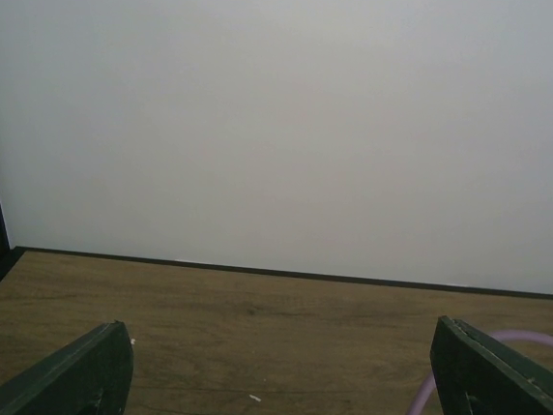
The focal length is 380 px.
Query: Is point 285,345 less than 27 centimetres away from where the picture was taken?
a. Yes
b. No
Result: b
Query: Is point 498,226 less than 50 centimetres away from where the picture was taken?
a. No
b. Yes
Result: a
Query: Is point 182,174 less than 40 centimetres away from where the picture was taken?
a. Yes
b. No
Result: b
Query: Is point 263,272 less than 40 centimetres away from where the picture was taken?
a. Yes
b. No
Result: b
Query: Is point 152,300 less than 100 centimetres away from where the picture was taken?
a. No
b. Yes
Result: b
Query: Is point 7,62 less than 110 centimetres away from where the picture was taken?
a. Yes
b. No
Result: a
